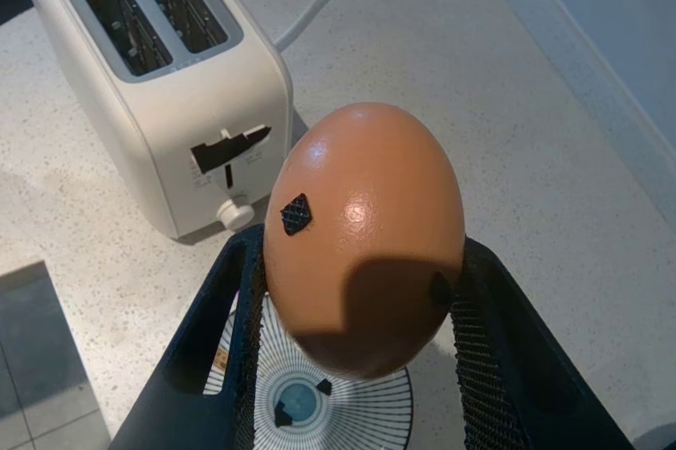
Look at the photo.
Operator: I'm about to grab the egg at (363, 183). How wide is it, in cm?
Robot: 4.1 cm
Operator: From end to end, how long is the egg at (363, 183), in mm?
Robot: 58 mm
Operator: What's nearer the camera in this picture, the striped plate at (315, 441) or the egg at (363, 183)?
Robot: The egg
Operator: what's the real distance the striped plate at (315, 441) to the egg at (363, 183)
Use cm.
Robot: 36.2 cm
